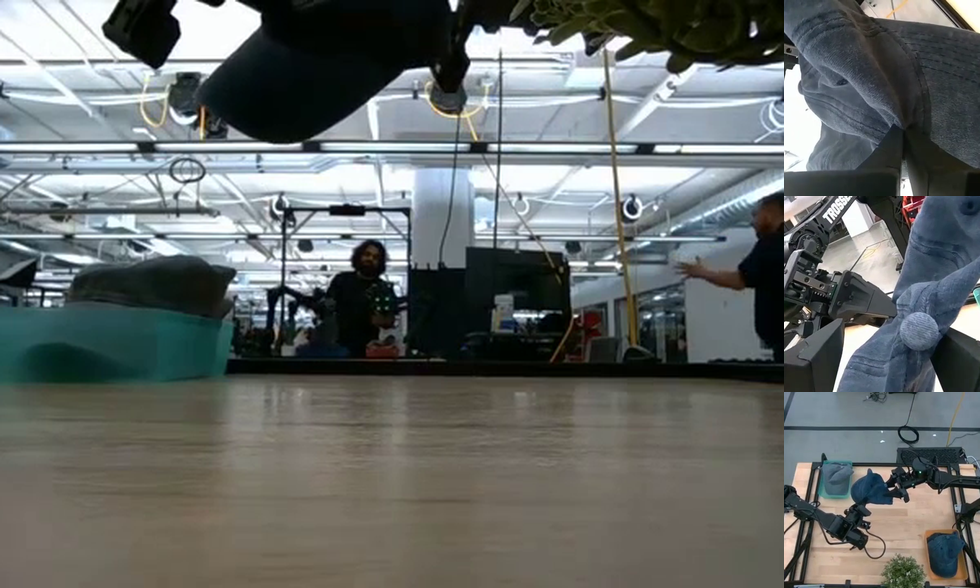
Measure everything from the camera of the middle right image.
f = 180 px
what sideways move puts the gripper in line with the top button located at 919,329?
1.1 cm right

